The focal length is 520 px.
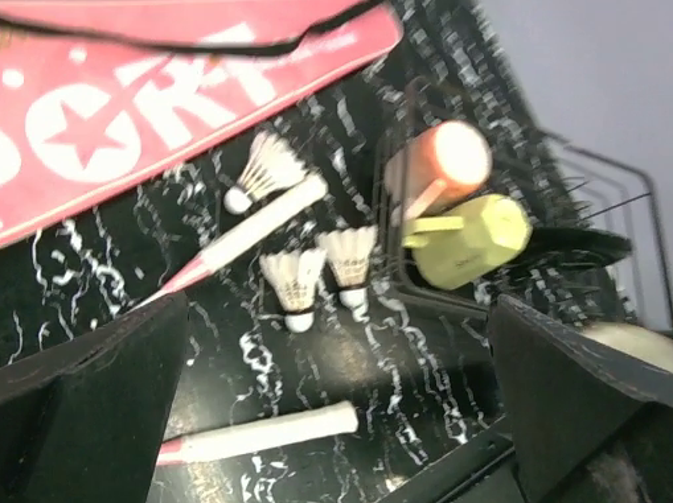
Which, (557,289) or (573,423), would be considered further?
(557,289)

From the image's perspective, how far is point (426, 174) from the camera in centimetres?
54.9

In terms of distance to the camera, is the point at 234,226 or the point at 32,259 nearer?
the point at 32,259

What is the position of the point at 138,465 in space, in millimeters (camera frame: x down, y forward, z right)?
(47, 114, -44)

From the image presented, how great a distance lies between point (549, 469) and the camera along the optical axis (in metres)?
0.105

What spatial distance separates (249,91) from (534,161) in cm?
45.7

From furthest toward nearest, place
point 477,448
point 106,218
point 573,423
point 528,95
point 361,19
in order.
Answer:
1. point 528,95
2. point 361,19
3. point 477,448
4. point 106,218
5. point 573,423

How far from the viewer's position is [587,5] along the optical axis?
76.3 centimetres

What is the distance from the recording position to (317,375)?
529 mm

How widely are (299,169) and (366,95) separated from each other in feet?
0.651

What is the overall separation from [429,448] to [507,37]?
2.236 ft

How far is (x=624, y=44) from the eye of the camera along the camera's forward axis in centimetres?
73.6

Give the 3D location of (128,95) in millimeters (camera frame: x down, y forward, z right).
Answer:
(-156, 512, -208)

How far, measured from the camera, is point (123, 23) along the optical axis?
1.745 feet

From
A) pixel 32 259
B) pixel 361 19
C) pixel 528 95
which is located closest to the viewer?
pixel 32 259

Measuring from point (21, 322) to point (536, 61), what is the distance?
0.830 meters

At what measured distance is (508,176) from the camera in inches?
29.37

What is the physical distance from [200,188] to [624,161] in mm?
642

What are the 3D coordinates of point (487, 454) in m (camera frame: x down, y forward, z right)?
(0.234, 0.593, 0.173)

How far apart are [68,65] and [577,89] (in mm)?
726

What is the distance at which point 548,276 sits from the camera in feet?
2.359

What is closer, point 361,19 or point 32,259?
point 32,259

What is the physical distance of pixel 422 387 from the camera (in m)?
0.578
